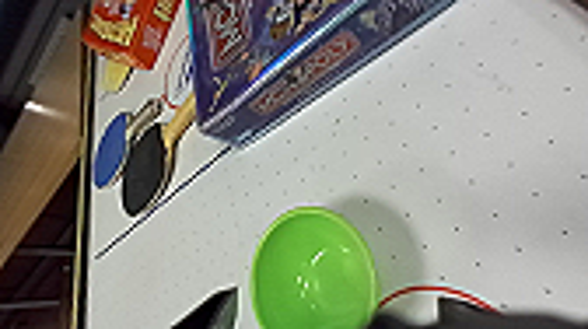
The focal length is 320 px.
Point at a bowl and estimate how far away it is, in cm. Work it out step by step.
Pixel: (313, 271)
Endpoints: (253, 267), (372, 267)
Size in the image = 372 - 253 = 119 px
True size ~ 10.0 cm
Depth = focal length * true size / size in the image = 320 * 10.0 / 119 = 26.9 cm
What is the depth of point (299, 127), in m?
0.346
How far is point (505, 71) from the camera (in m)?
0.228
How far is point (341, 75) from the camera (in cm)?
31.3
